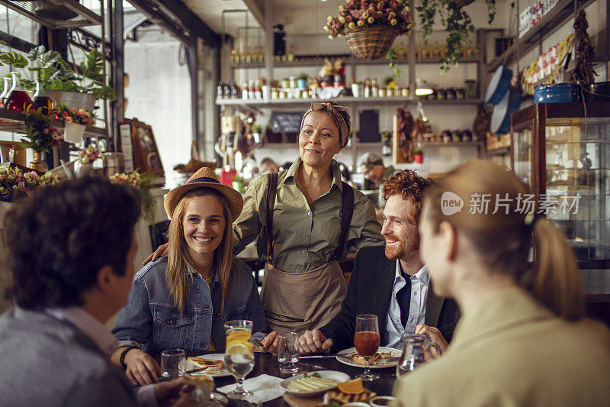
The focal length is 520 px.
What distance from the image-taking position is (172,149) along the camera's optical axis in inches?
357

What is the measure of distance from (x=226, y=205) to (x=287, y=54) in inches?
285

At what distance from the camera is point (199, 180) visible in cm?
228

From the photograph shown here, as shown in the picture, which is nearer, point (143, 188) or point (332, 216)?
point (332, 216)

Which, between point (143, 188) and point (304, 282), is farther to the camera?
point (143, 188)

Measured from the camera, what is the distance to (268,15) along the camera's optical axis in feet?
21.7

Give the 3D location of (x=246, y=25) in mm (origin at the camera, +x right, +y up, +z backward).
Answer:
(-948, 2889, -8461)

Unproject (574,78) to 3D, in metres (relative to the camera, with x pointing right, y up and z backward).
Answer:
(2.15, 1.00, -4.15)

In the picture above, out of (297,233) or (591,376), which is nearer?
(591,376)

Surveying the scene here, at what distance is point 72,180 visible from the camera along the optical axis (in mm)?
1092

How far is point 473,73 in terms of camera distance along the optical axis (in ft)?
29.0

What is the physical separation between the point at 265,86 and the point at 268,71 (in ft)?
0.74

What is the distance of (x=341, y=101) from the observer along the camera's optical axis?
23.0 feet

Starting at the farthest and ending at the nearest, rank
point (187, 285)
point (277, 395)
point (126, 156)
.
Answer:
1. point (126, 156)
2. point (187, 285)
3. point (277, 395)

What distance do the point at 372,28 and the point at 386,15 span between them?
145mm

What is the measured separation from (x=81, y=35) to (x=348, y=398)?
4.72m

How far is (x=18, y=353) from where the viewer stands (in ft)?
3.06

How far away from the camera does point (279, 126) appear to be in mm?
8508

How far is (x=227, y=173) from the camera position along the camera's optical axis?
221 inches

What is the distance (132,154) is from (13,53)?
69.5 inches

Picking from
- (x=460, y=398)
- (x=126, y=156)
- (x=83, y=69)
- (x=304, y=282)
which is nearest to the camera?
(x=460, y=398)

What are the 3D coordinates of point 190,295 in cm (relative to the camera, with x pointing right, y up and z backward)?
(-47, -38, -215)

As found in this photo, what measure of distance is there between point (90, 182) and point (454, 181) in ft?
2.43
